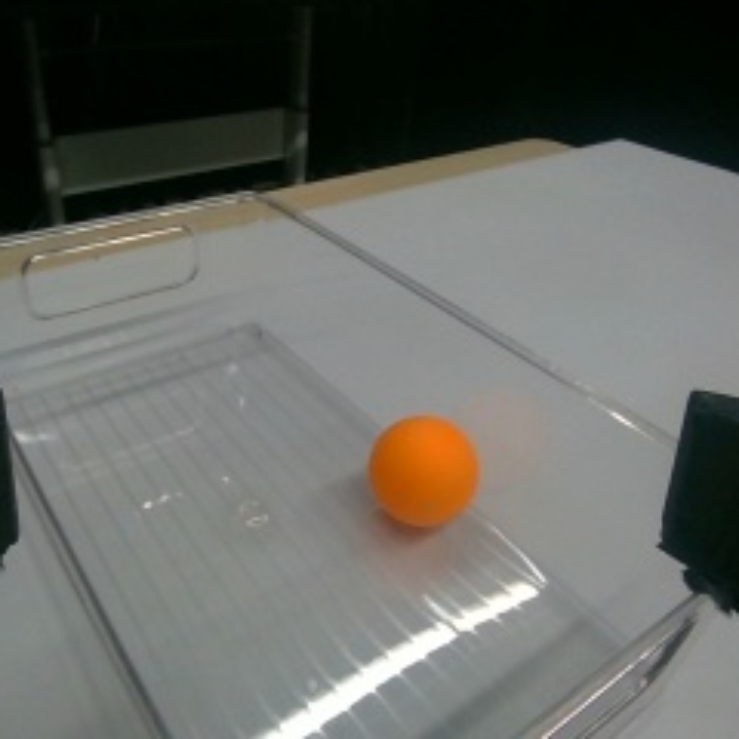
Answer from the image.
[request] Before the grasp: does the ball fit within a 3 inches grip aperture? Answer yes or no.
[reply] Yes
